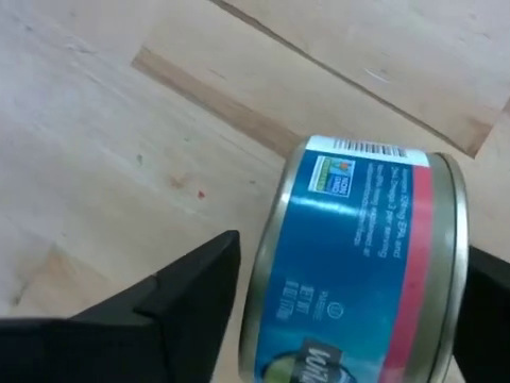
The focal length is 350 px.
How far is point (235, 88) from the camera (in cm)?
15.6
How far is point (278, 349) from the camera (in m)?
0.08
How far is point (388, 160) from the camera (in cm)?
9.0
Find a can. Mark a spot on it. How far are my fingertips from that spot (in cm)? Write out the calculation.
Where the fingertips would meet: pixel (336, 248), depth ≈ 10.9 cm
Can: pixel (358, 285), depth ≈ 7.4 cm
Ahead = object depth − fingertip depth = 7.4 − 10.9 = -3.5 cm
Right of the fingertips ≈ 0.1 cm
Down from the fingertips ≈ 0.2 cm
Total distance = √(ahead² + right² + down²) = √((-3.5)² + 0.1² + 0.2²) = 3.5 cm
